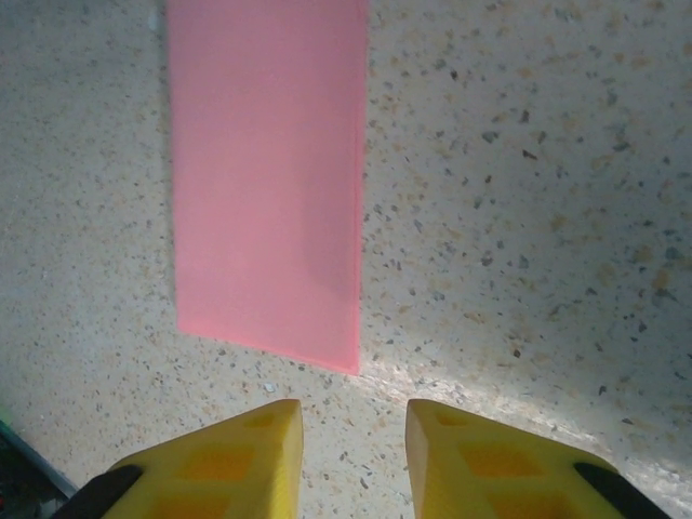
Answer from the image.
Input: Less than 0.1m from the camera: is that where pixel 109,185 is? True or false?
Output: False.
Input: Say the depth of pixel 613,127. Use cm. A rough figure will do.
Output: 10cm.
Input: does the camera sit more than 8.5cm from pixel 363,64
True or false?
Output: True.
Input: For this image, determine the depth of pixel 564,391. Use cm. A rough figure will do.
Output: 11cm.
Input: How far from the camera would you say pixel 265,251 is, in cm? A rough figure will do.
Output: 17cm.
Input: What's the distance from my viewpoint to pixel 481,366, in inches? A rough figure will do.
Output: 5in.
